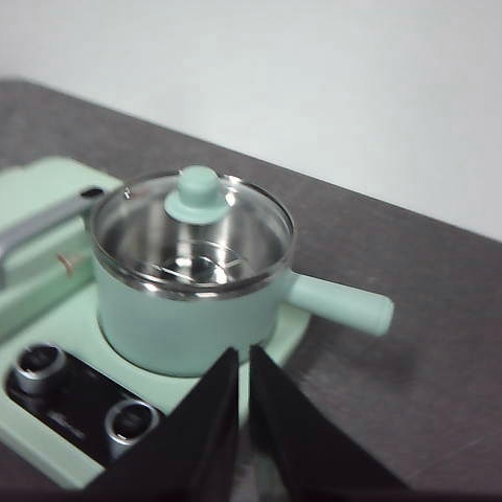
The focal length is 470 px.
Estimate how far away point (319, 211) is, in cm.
67.7
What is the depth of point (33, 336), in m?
0.37
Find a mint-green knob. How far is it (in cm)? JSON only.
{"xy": [197, 203], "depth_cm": 34.2}
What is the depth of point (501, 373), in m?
0.47
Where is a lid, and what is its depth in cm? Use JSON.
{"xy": [192, 232], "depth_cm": 40.8}
